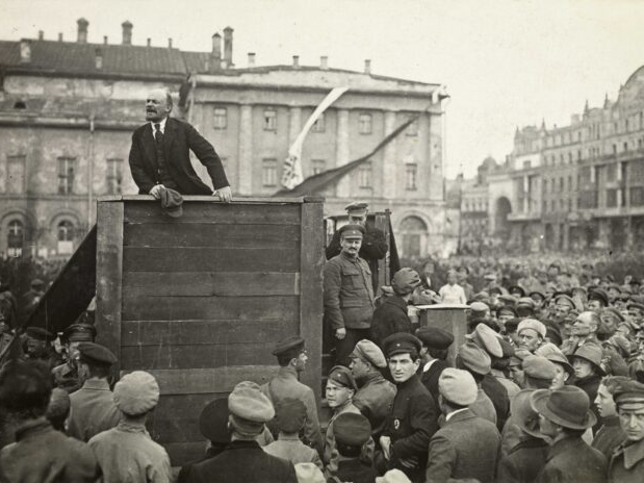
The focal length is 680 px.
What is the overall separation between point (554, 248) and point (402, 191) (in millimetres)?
32045

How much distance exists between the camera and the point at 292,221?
211 inches

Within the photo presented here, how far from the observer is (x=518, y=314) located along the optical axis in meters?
10.0

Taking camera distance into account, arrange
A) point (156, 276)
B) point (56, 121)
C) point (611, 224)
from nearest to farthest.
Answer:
point (156, 276), point (56, 121), point (611, 224)

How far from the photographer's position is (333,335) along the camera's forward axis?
6.80m

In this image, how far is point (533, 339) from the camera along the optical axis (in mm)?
6852

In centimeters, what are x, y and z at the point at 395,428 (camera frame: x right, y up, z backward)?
(54, -135, -496)

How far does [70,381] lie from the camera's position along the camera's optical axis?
581 cm

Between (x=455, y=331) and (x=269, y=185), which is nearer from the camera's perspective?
(x=455, y=331)

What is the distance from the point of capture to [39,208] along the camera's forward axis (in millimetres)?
42563

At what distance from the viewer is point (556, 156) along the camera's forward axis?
77.2 m

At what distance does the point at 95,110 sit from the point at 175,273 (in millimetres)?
42390

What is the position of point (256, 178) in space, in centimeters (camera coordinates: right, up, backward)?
(-412, 395, -4296)

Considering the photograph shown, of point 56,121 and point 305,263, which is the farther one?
point 56,121

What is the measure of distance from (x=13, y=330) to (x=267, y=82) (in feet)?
108

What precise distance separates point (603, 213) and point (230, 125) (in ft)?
126

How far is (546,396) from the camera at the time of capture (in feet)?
14.1

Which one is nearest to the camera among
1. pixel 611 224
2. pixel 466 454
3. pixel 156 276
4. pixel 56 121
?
pixel 466 454

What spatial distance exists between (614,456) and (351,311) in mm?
3122

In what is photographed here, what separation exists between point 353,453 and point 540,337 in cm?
333

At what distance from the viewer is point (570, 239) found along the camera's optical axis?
70.4 metres

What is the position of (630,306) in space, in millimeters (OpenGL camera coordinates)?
(4723, -994, -10428)

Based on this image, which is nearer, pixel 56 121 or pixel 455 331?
pixel 455 331
